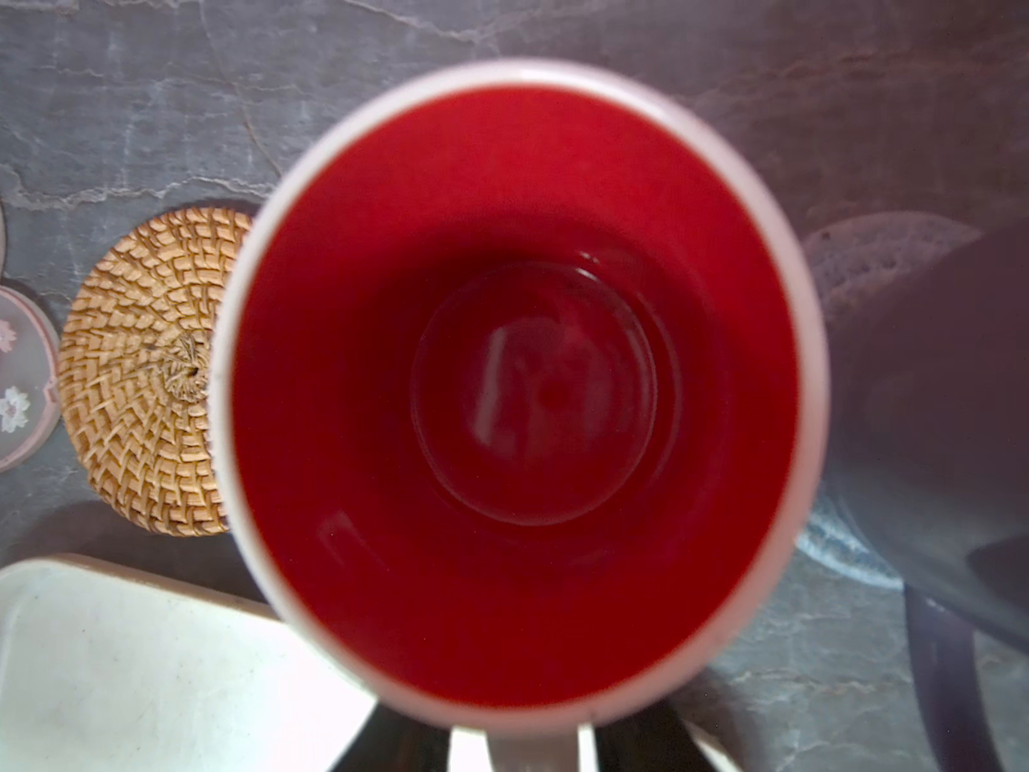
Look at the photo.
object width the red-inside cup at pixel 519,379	82 mm
